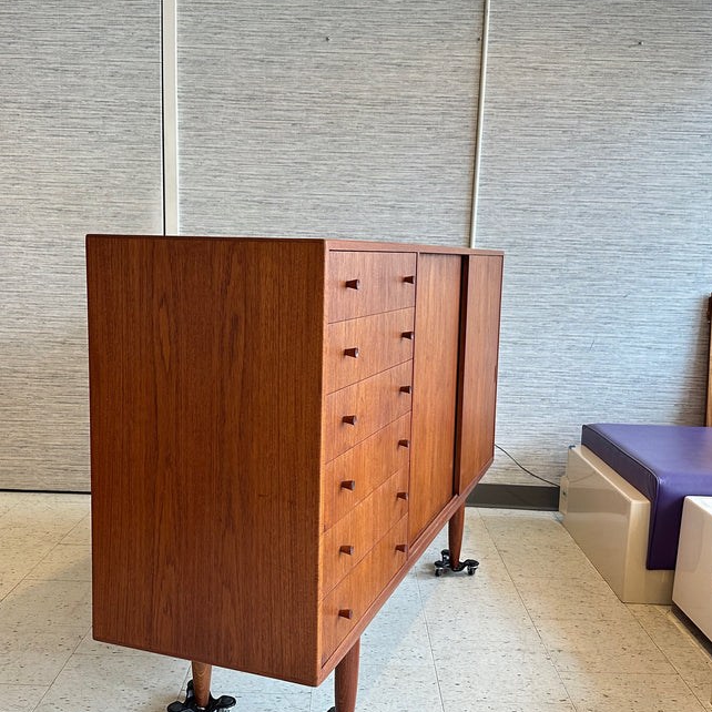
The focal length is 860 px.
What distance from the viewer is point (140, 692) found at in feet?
6.63

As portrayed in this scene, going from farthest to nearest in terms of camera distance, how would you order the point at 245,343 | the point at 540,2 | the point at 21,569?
the point at 540,2, the point at 21,569, the point at 245,343

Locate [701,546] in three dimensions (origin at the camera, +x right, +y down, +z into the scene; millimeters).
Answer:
(960, 529, 2402)

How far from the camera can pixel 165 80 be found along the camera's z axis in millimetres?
3377

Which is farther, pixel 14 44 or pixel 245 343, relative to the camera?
pixel 14 44

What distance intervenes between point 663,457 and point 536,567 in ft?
1.87

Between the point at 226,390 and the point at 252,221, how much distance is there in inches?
81.8

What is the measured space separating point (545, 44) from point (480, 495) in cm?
182

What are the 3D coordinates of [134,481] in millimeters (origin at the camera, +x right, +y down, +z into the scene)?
(-409, 233, 1576)

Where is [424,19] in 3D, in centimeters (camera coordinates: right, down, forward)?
(26, -130, 336)

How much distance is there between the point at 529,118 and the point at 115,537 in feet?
8.12

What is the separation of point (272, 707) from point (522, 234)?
2.16 metres

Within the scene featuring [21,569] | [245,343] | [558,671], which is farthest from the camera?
[21,569]

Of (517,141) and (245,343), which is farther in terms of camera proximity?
(517,141)

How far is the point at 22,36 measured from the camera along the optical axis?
132 inches

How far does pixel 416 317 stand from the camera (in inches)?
78.1

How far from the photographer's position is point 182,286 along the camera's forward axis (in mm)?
1480

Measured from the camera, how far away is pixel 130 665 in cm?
215

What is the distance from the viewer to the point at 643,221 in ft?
11.3

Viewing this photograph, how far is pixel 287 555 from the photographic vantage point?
1.49 meters

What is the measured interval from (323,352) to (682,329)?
2.49m

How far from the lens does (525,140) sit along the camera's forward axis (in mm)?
3416

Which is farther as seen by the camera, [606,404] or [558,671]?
[606,404]
